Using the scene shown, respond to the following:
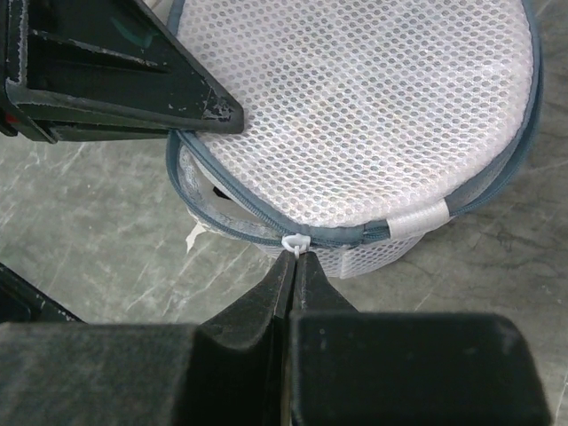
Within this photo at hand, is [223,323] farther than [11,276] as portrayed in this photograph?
No

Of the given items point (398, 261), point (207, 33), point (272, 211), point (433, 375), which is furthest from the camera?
point (398, 261)

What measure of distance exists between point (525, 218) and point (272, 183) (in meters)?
0.18

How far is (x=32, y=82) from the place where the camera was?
0.13 metres

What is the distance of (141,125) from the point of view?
16.0cm

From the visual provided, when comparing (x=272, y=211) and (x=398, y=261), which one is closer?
(x=272, y=211)

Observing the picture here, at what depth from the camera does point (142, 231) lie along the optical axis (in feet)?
1.21

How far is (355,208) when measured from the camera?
148 mm

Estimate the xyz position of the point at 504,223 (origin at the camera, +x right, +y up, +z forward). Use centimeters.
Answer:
(14.3, -0.7, 23.7)

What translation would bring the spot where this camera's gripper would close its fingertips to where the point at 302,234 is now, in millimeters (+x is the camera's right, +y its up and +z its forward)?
(1, 10, -4)

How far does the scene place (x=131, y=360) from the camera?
0.03 meters

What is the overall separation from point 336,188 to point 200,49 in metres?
0.09

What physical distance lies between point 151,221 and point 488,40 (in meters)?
0.31

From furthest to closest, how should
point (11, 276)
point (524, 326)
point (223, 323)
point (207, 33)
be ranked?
1. point (11, 276)
2. point (524, 326)
3. point (207, 33)
4. point (223, 323)

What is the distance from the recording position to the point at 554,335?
215 mm

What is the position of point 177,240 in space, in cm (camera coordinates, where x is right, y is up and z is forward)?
(-9.4, -2.4, 34.9)

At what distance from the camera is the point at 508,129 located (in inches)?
5.64

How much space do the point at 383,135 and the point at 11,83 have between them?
0.432 ft

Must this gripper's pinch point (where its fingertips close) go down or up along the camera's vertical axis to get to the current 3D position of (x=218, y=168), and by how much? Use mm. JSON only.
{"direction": "up", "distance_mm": 37}

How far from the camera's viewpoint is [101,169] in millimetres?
409

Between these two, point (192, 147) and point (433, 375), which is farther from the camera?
point (192, 147)

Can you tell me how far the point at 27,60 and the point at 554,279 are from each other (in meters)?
0.28

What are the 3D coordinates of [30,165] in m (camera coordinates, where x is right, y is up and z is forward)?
(-0.289, 0.054, 0.462)

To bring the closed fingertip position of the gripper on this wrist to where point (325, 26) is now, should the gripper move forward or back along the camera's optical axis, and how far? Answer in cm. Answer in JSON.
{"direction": "forward", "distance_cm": 2.6}

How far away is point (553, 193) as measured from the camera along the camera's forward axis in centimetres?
22.8

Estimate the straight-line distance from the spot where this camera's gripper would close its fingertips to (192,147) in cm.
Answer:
6.6

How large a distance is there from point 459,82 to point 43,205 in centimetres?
44.1
